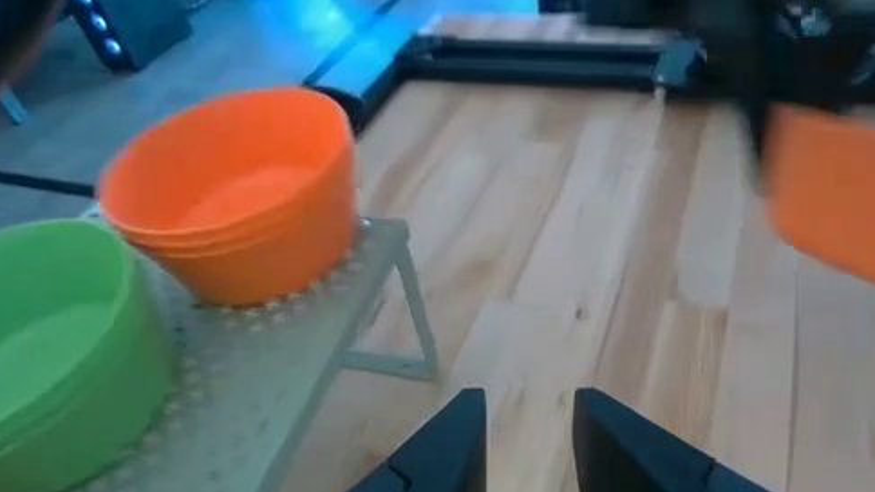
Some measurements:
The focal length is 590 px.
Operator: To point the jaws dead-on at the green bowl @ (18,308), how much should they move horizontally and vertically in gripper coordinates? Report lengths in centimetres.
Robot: Left: 22.4 centimeters, down: 3.2 centimeters
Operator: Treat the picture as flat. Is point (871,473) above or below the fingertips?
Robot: Below
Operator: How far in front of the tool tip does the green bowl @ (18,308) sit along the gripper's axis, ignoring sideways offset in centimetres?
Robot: 15.6 centimeters
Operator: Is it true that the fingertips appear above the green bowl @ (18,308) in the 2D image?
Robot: No
